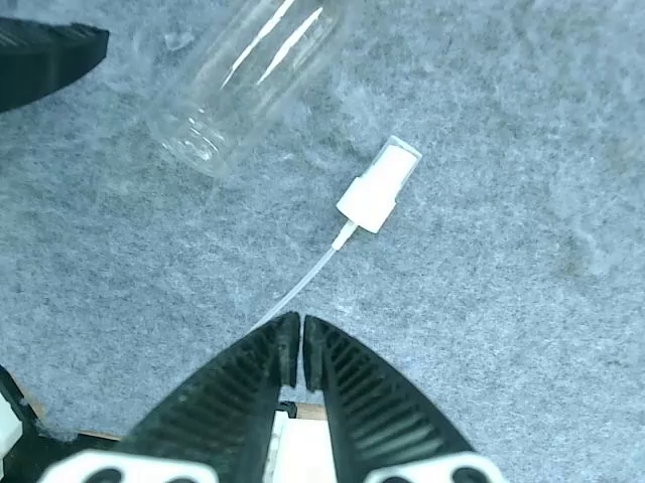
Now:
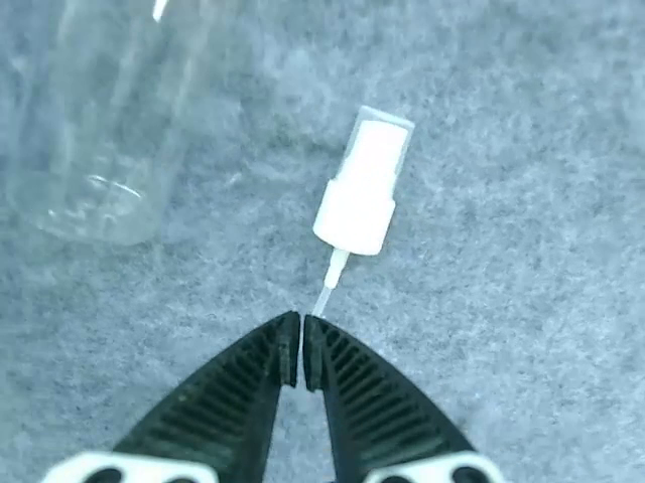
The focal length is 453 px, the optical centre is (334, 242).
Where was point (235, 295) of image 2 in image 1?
[258, 239]
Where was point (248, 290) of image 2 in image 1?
[269, 238]
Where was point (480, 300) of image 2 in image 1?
[429, 287]
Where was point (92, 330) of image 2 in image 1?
[138, 237]
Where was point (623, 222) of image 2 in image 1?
[534, 258]
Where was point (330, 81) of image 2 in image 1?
[374, 111]
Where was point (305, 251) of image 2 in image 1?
[320, 220]
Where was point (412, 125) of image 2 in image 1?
[421, 156]
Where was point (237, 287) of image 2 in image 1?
[262, 233]
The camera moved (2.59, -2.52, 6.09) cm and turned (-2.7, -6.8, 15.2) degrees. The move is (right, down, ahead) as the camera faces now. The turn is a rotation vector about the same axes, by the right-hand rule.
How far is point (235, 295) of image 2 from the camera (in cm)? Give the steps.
Same point in image 1: (258, 239)
Lens distortion: small
Without the rotation = (258, 239) rotated by (2.7, 6.8, -15.2) degrees = (311, 231)
Parallax in x = 311 - 235 = 76 px
Pixels from centre = 311 - 334 = -23 px
Depth = (focal length · move right - pixels from centre · move ahead) / parallax = (453 · 2.59 - (-23) · 6.09) / 76 = (1173.27 - (-140.07)) / 76 = 1313.34 / 76 = 17.3 cm
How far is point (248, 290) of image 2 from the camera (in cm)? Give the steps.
Same point in image 1: (269, 238)
Lens distortion: small
Without the rotation = (269, 238) rotated by (2.7, 6.8, -15.2) degrees = (321, 227)
Parallax in x = 321 - 248 = 73 px
Pixels from centre = 321 - 334 = -13 px
Depth = (focal length · move right - pixels from centre · move ahead) / parallax = (453 · 2.59 - (-13) · 6.09) / 73 = (1173.27 - (-79.17)) / 73 = 1252.44 / 73 = 17.2 cm
